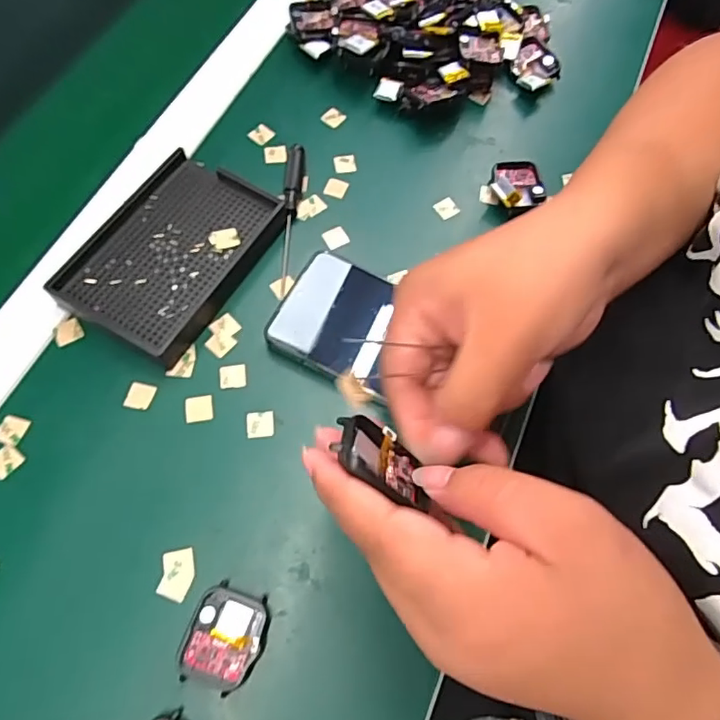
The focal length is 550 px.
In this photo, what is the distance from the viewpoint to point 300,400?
350 millimetres

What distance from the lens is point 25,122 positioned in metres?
0.427

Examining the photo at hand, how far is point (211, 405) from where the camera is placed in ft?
1.136

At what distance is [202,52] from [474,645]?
0.525m

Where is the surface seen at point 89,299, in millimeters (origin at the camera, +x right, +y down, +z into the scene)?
(-171, -39, 357)

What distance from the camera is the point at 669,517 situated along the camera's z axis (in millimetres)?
237

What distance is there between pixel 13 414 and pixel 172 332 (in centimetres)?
10.4

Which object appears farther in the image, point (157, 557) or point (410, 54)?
point (410, 54)

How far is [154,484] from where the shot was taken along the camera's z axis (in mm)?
327

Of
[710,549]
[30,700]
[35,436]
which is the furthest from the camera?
[35,436]

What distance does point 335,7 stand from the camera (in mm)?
461

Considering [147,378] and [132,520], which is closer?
[132,520]

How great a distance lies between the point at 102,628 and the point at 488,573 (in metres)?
0.228

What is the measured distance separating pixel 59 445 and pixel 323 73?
345mm

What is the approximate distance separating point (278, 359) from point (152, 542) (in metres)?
0.129

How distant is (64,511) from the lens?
12.64 inches

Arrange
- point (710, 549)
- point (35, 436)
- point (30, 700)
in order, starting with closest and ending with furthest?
point (710, 549), point (30, 700), point (35, 436)

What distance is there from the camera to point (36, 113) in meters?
0.427

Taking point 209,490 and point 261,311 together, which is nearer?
point 209,490

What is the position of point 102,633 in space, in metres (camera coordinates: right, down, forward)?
(-0.136, 0.144, 0.299)

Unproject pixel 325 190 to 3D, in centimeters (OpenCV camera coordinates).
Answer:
(-2.6, -12.8, 41.4)

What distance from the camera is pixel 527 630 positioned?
0.169 metres

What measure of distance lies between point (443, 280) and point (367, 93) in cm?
28.2
